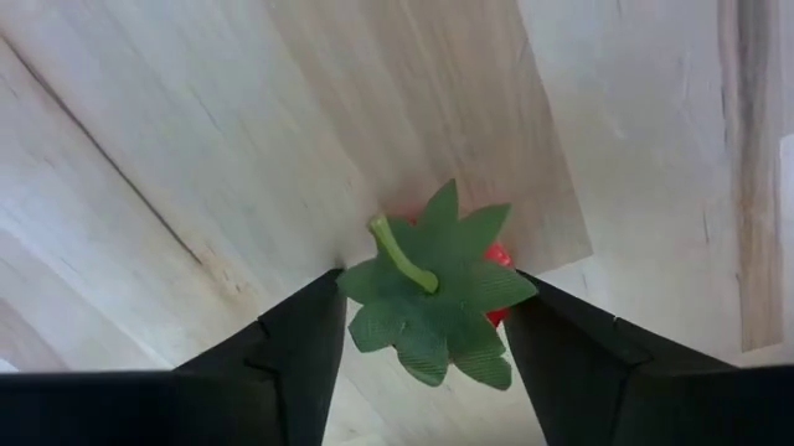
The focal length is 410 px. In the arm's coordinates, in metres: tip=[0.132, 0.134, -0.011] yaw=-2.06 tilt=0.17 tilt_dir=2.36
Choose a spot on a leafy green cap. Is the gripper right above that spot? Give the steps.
Leafy green cap: pixel (372, 297)
Going straight down, the gripper lands at: (432, 289)
Gap right in the picture ~ -0.014 m
Gap up in the picture ~ 0.012 m
Picture right, in the arm's axes = (cos(yaw), sin(yaw)) = (cos(-2.06), sin(-2.06)) = (-0.470, -0.883)
Picture up, in the arm's axes = (-sin(yaw), cos(yaw)) = (0.883, -0.470)
Move = gap right * picture right + gap up * picture up = -0.014 * (-0.470, -0.883) + 0.012 * (0.883, -0.470) = (0.017, 0.007) m
New position = tip + move = (0.132, 0.134) + (0.017, 0.007) = (0.149, 0.141) m
Distance to move = sqrt(0.017**2 + 0.007**2) = 0.018 m
Lined up (within 0.02 m)? 0.018 < 0.02, so yes
